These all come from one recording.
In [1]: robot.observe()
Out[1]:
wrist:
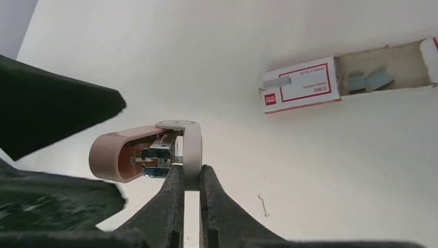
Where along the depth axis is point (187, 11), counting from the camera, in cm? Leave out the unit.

39.7

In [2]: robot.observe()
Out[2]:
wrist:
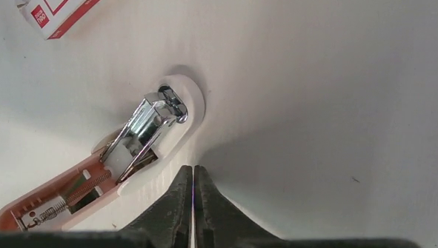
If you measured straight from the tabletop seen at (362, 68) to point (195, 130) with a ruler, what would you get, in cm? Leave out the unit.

7.2

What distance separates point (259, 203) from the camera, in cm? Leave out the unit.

13.6

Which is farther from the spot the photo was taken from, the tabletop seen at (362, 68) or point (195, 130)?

point (195, 130)

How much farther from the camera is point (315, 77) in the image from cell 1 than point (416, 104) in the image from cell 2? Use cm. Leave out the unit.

17.9

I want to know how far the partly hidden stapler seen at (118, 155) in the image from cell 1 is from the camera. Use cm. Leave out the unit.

14.0

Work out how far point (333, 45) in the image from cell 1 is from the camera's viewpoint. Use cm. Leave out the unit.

29.3

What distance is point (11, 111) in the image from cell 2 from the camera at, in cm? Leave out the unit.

25.1

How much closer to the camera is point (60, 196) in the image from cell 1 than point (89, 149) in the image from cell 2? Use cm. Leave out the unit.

9.5

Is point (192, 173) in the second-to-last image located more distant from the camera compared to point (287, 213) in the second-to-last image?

No

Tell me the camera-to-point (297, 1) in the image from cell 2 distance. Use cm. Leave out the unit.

10.9

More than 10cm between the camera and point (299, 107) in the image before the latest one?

Yes

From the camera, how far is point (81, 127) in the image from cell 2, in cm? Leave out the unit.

19.8

